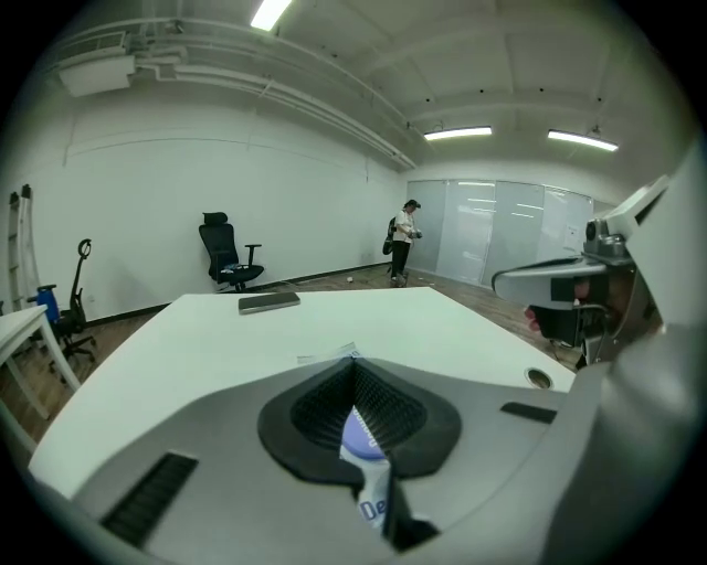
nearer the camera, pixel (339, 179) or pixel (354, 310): pixel (354, 310)
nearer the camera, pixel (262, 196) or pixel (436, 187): pixel (262, 196)
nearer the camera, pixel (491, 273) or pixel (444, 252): pixel (491, 273)
